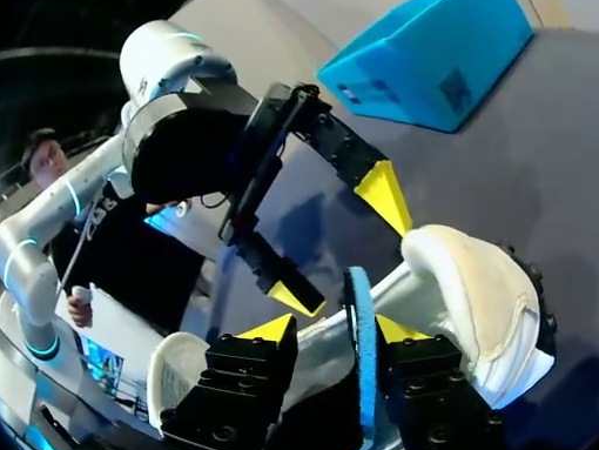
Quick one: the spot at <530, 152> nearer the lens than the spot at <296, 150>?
Yes.
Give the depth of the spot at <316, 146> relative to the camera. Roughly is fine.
135 millimeters.
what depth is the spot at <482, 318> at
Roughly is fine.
54 millimeters.
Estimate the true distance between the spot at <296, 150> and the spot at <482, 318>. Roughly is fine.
800 millimeters.
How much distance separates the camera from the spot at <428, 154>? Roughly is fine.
268 millimeters.
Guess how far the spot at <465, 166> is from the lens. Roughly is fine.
209 millimeters.
